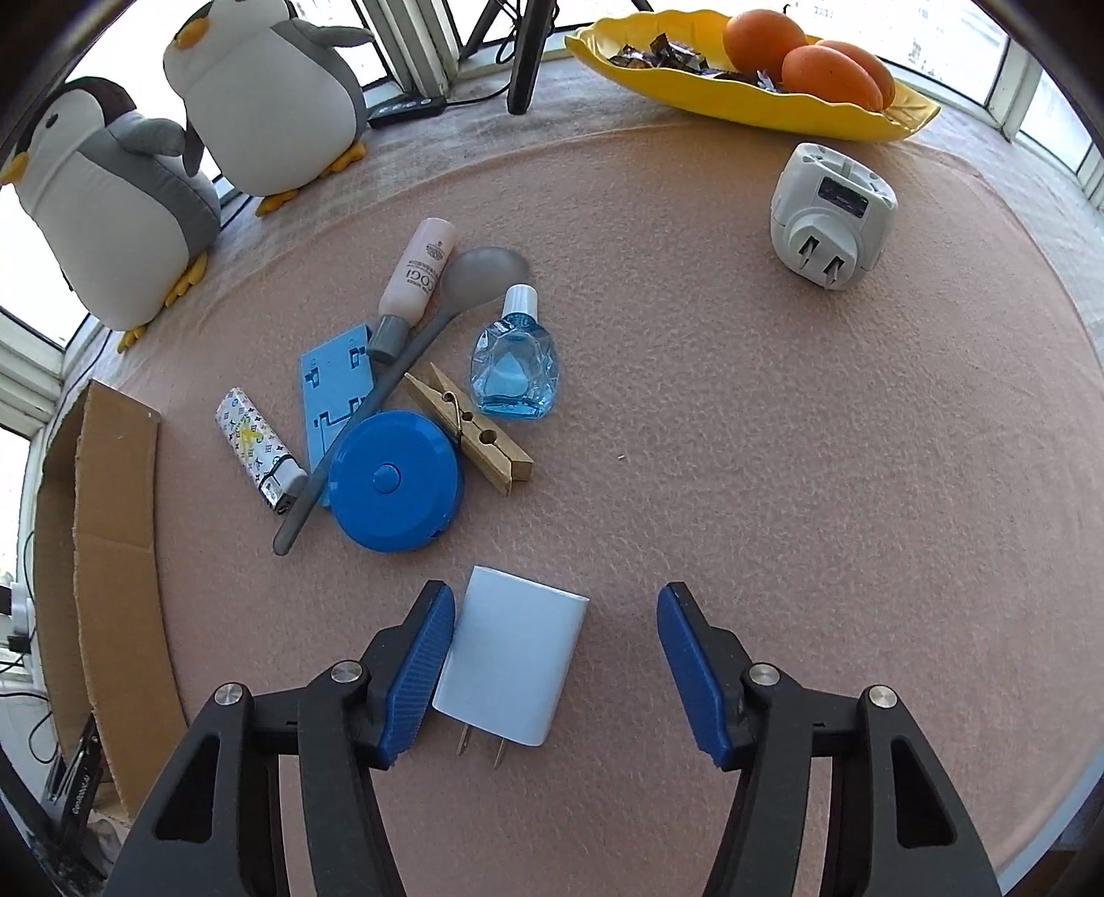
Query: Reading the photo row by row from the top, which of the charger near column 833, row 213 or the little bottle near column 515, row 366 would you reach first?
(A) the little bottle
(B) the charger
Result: (B) the charger
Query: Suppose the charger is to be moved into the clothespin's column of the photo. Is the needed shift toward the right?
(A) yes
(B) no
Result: (B) no
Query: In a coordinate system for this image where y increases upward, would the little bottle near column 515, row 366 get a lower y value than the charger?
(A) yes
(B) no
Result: (A) yes
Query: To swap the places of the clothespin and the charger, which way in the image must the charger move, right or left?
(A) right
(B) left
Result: (B) left
